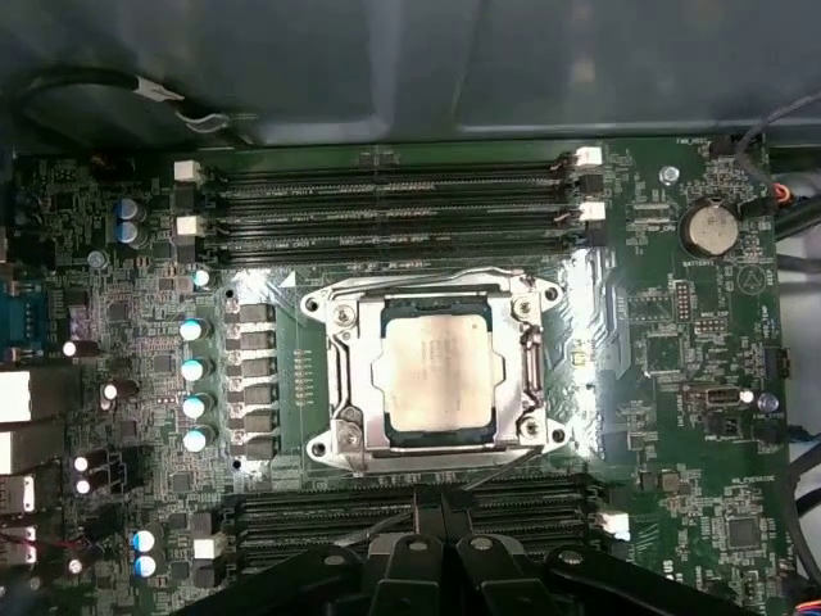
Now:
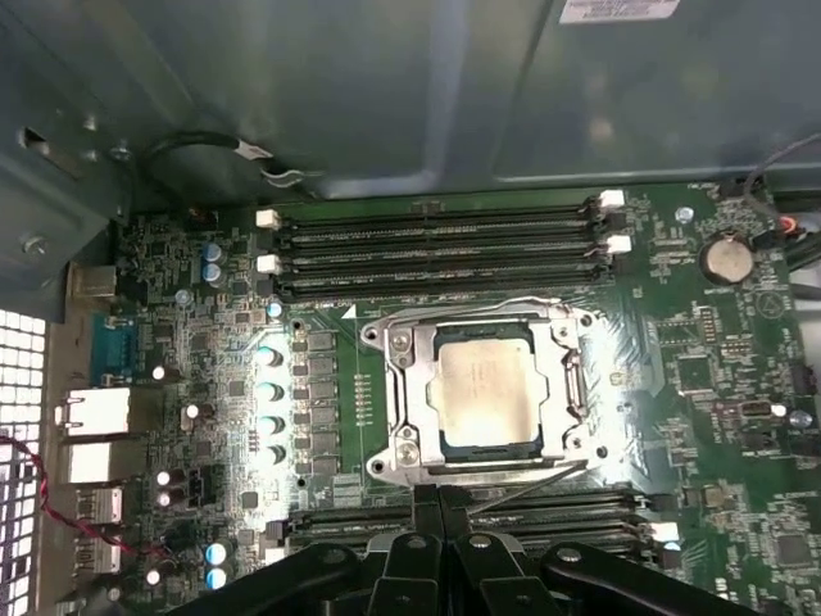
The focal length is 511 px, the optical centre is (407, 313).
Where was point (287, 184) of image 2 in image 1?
[211, 129]
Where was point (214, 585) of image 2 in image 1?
[143, 572]
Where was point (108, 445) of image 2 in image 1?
[9, 435]
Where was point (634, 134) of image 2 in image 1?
[619, 83]
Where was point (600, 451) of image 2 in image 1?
[557, 434]
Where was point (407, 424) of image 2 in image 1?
[350, 405]
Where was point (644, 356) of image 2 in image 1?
[611, 333]
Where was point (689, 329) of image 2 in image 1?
[662, 304]
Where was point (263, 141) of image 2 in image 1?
[173, 79]
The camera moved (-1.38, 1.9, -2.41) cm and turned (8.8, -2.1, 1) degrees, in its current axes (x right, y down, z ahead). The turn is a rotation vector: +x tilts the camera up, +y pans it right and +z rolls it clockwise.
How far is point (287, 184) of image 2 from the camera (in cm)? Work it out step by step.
Same point in image 1: (211, 129)
Lens distortion: small
With the camera's turn undone = (211, 129) rotated by (-8.8, 2.1, -1) degrees = (237, 218)
Disparity in x = 237 − 287 = -50 px
Pixels from centre = 237 − 407 = -170 px
Depth = (focal length × move right − pixels from centre × move ahead) / disparity = (511 × (-1.38) − (-170) × (-2.41)) / (-50) = (-705.18 − 409.7) / (-50) = -1114.88 / (-50) = 22.3 cm
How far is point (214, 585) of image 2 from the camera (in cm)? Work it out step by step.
Same point in image 1: (143, 572)
Lens distortion: small
With the camera's turn undone = (143, 572) rotated by (-8.8, 2.1, -1) degrees = (148, 679)
Disparity in y = 679 − 585 = 94 px
Pixels from centre = 679 − 313 = 366 px
Depth = (focal length × move down − pixels from centre × move ahead) / disparity = (511 × 1.9 − 366 × (-2.41)) / 94 = (970.9 − (-882.06)) / 94 = 1852.96 / 94 = 19.7 cm
